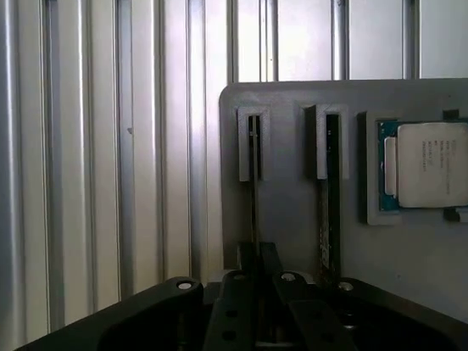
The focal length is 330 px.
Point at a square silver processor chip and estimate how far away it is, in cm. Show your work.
Location: (433, 149)
Opposite edges: (434, 122), (434, 207)
Span in the image = 207 − 122 = 85 px
Actual span ≈ 4.2 cm
Depth = focal length × actual span / span in the image = 330 × 4.2 / 85 = 16.3 cm
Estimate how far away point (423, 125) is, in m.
0.163
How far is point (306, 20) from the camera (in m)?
0.183
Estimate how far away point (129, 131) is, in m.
0.187
